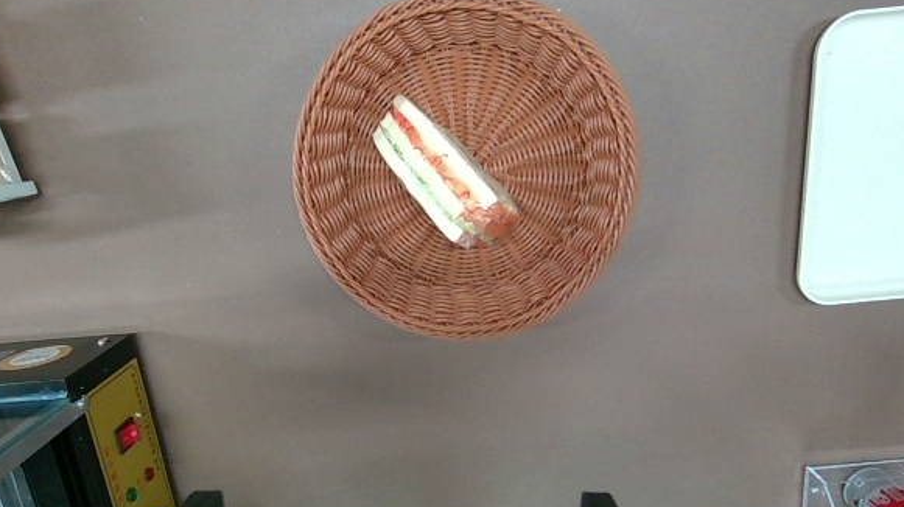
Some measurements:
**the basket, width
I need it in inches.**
roughly 11.6 inches

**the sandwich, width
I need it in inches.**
roughly 2.0 inches

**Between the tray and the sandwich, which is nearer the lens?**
the sandwich

